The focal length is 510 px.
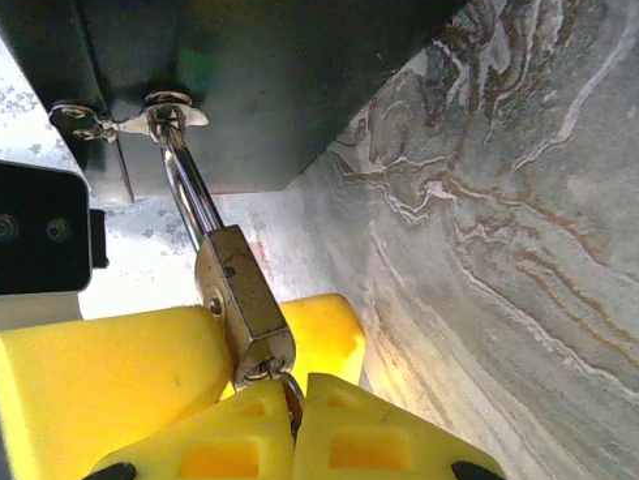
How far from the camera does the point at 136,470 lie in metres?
0.063

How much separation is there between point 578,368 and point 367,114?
90 mm

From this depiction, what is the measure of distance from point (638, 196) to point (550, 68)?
0.024 m

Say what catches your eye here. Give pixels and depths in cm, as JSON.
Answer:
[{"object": "key", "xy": [292, 393], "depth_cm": 8.6}, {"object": "padlock", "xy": [241, 298], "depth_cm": 10.3}]

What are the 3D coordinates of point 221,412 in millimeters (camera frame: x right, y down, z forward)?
(-15, 26, 78)

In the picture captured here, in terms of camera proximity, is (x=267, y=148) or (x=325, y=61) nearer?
(x=325, y=61)

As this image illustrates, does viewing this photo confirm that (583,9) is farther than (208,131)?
No

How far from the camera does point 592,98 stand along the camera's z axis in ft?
0.237

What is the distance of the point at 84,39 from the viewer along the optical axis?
0.091 metres

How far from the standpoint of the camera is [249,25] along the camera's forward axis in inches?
3.77

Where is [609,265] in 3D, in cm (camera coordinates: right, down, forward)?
(4.0, 0.3, 7.2)

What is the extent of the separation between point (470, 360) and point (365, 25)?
2.81 inches

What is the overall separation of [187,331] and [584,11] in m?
0.083

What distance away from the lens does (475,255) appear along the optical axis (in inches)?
4.02

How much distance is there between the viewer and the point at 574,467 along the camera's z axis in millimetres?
82

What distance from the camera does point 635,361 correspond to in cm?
7.0

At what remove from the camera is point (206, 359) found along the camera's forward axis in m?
0.096

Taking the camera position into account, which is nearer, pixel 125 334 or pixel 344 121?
pixel 125 334
